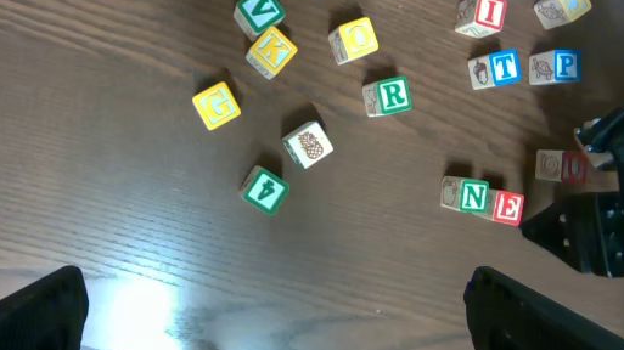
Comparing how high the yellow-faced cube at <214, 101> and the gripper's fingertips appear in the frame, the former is higher.
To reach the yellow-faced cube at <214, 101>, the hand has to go left.
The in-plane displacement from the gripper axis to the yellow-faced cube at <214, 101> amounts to 5cm left and 3cm down.
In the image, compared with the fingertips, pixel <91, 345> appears lower.
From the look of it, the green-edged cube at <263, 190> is 33cm from the camera.
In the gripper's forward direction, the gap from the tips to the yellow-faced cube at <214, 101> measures 23cm.
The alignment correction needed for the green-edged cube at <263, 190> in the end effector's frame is 1cm left and 10cm down.
